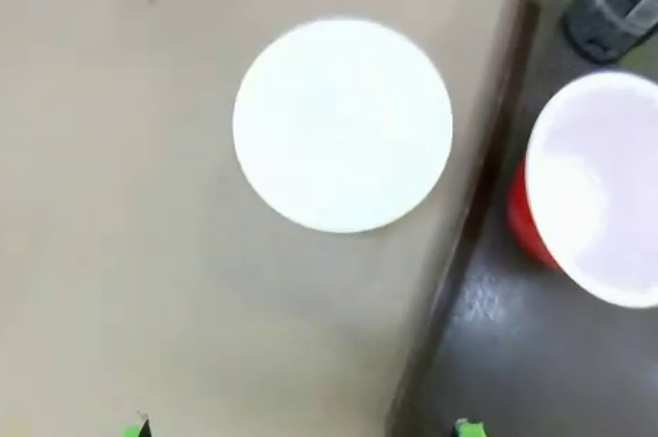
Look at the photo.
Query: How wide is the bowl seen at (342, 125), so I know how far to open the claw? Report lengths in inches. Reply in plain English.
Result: The physical width of the bowl seen at (342, 125) comes out to 4.5 inches.
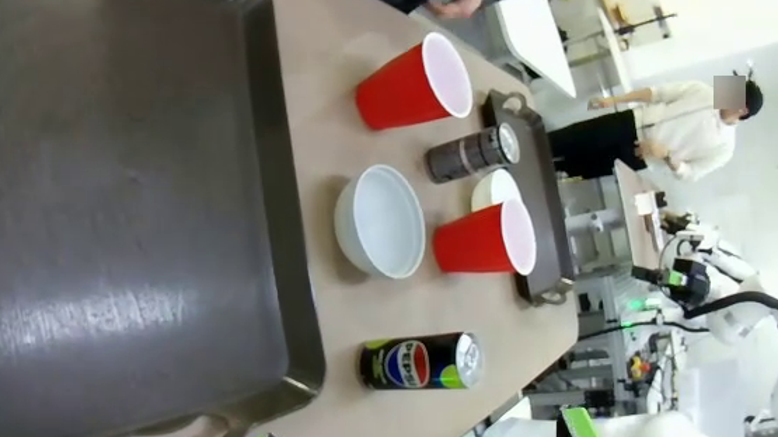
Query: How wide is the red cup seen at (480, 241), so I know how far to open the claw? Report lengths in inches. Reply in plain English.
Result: The physical width of the red cup seen at (480, 241) comes out to 3.3 inches.
